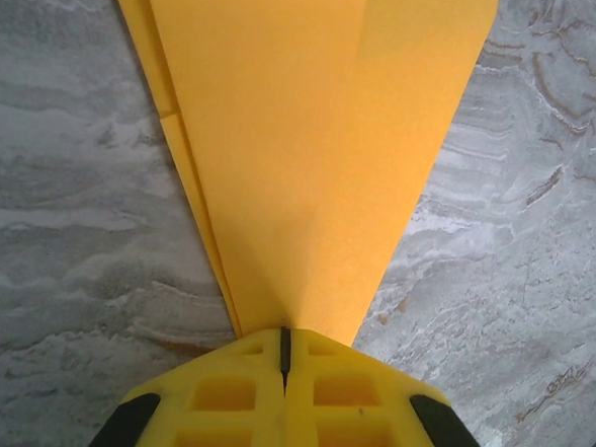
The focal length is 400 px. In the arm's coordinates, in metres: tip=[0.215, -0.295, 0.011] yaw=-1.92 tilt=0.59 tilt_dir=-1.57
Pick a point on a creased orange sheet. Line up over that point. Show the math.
Creased orange sheet: pixel (319, 72)
Where the gripper would land: (279, 349)
Gap right in the image ≈ 0.007 m
Gap up in the image ≈ 0.062 m
Image right, in the arm's axes = (cos(yaw), sin(yaw)) = (cos(-1.92), sin(-1.92)) = (-0.342, -0.940)
Image up, in the arm's axes = (-sin(yaw), cos(yaw)) = (0.940, -0.342)
Move = gap right × image right + gap up × image up = 0.007 × (-0.342, -0.940) + 0.062 × (0.940, -0.342) = (0.056, -0.028) m
New position = tip + move = (0.215, -0.295) + (0.056, -0.028) = (0.271, -0.323) m
Length of the move = √(0.056² + (-0.028)²) = 0.063 m
Lined up already (within 0.02 m)? 0.063 ≥ 0.02, so no
